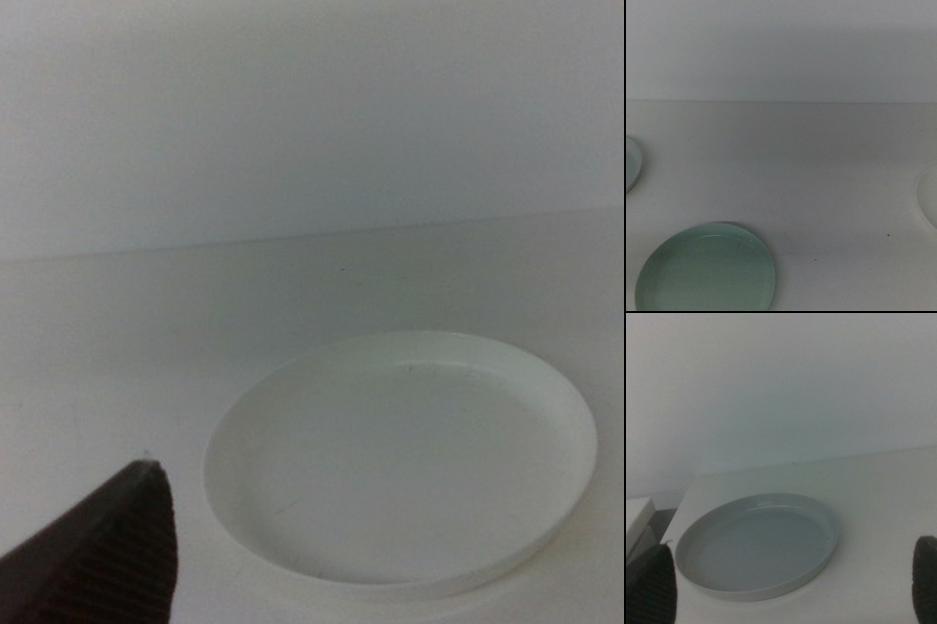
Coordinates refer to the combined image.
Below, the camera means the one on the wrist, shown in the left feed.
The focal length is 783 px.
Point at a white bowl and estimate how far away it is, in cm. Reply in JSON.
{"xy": [401, 455], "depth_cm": 38.2}
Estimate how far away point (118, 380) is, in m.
0.479
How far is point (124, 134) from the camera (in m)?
0.616
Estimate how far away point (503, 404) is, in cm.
40.8
